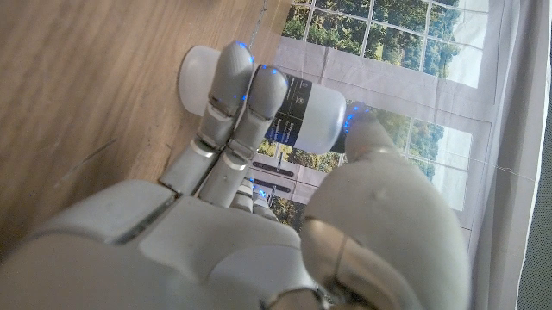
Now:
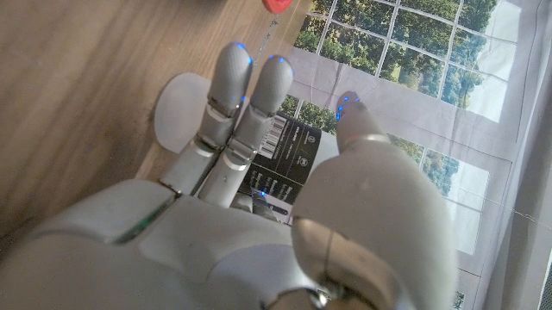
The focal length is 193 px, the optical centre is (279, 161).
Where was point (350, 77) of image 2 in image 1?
[337, 60]
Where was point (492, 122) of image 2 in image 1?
[471, 88]
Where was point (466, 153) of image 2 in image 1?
[449, 119]
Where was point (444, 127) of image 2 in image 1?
[428, 97]
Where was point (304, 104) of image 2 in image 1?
hidden
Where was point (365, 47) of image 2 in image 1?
[348, 30]
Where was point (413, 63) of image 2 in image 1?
[394, 40]
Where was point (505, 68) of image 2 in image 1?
[479, 37]
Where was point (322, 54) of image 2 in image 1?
[308, 41]
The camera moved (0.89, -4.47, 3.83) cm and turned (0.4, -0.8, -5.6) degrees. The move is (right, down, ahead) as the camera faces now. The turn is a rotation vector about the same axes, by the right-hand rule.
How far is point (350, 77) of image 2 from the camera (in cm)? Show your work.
In image 1: (337, 60)
Lens distortion: small, but non-square pixels can throw off triangulation
Estimated depth: about 59.2 cm
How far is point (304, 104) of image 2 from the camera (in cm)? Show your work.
In image 1: hidden, so can't triangulate
Estimated depth: about 58.0 cm
